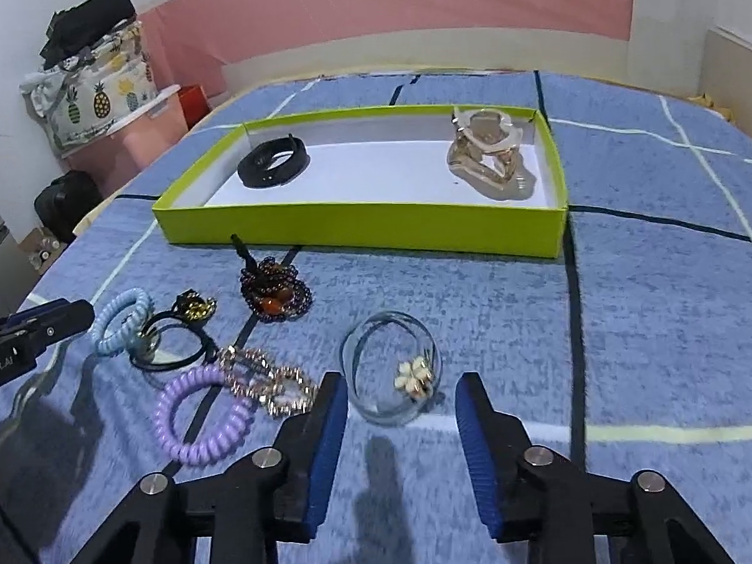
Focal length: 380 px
Pushing the black wristband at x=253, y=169 to the lime-green cardboard tray at x=506, y=228 moves it, in depth from the camera, closer
The side of the image the white flower charm must move toward to reach the pink bin at x=157, y=127 is the left.
The answer for where the lime-green cardboard tray at x=506, y=228 is vertically in the image relative to the white flower charm is up.
